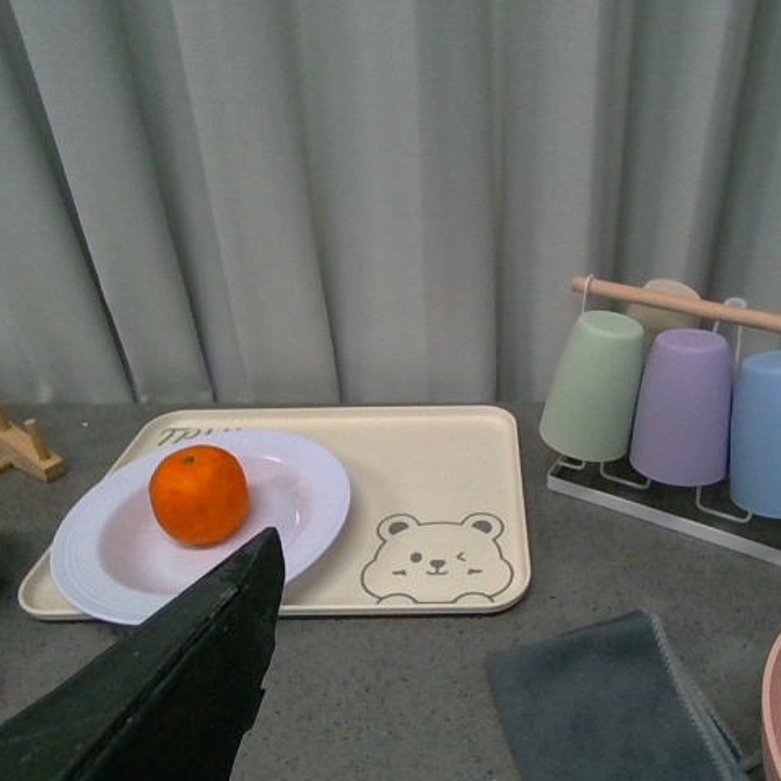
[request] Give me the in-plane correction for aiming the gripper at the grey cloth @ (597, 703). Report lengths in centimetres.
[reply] right: 6, down: 29
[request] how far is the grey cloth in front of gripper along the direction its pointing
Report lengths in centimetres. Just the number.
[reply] 17
